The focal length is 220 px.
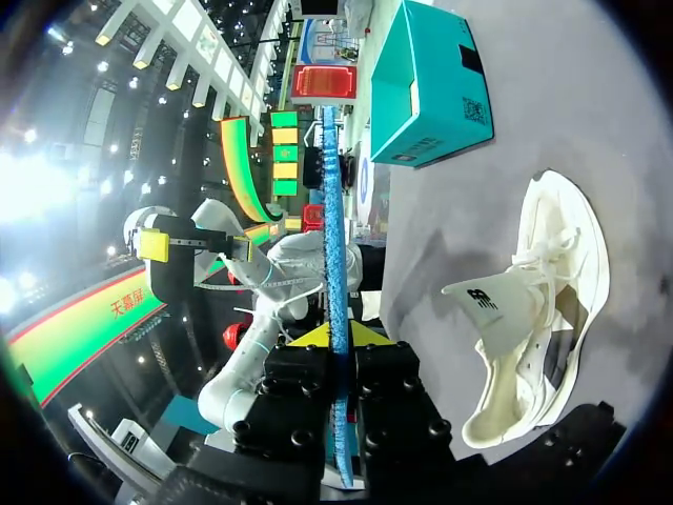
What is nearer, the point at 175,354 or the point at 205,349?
the point at 175,354

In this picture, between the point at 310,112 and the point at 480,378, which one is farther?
the point at 310,112

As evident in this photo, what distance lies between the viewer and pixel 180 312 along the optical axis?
469.1cm

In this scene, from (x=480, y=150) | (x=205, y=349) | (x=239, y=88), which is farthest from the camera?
(x=239, y=88)

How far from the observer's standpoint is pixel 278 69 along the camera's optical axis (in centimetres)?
661.9

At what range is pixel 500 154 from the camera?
0.852 feet

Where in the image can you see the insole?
[330,227]

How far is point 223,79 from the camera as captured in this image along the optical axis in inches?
200.42

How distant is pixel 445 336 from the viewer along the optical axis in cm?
40.9

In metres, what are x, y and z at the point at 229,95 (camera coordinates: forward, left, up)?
(5.672, 3.792, 4.992)

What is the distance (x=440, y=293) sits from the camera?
458 mm

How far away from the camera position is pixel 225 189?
6783 mm

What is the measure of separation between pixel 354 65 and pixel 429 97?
757.5 centimetres

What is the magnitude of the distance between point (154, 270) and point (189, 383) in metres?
7.087

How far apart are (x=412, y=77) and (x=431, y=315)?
0.667m

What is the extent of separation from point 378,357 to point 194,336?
708.3 cm

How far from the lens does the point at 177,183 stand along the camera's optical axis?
15.297 feet

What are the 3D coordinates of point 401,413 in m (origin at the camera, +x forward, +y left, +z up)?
(0.055, -0.020, -0.056)
